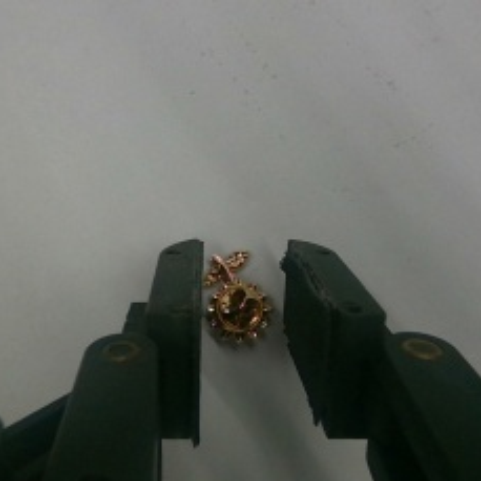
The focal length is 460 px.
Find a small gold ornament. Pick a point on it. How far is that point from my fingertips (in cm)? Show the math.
Where the fingertips would meet: pixel (239, 278), depth ≈ 11.2 cm
Small gold ornament: pixel (238, 309), depth ≈ 9.8 cm
Forward = object depth − fingertip depth = 9.8 − 11.2 = -1.4 cm
Right of the fingertips ≈ -0.1 cm
Down from the fingertips ≈ 0.6 cm
Distance = √(forward² + right² + down²) = √((-1.4)² + (-0.1)² + 0.6²) = 1.5 cm
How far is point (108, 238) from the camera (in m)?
0.115
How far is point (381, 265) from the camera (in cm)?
11.3
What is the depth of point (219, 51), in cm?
12.3
